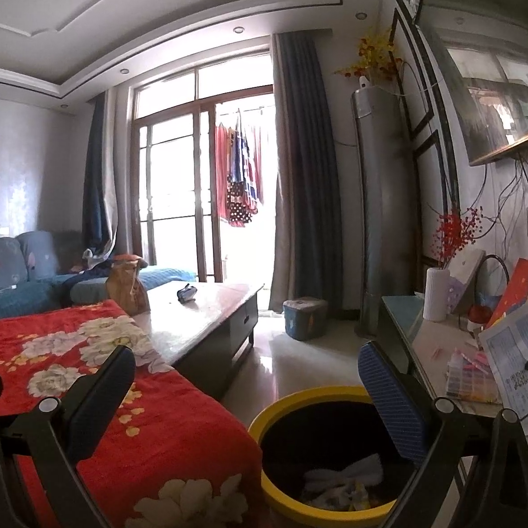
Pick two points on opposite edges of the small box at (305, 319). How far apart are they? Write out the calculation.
Real size ≈ 29.9 cm
Edge pixels: (284, 319), (326, 319)
Apparent size = 326 − 284 = 42 px
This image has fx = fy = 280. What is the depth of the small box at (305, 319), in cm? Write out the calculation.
Depth = focal length × real size / apparent size = 280 × 29.9 / 42 = 199.3 cm
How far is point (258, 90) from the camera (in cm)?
226.0
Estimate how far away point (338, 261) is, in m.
2.03
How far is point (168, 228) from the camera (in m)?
2.86
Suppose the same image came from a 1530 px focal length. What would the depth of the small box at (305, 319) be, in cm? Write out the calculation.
Depth = focal length × real size / apparent size = 1530 × 29.9 / 42 = 1089.2 cm
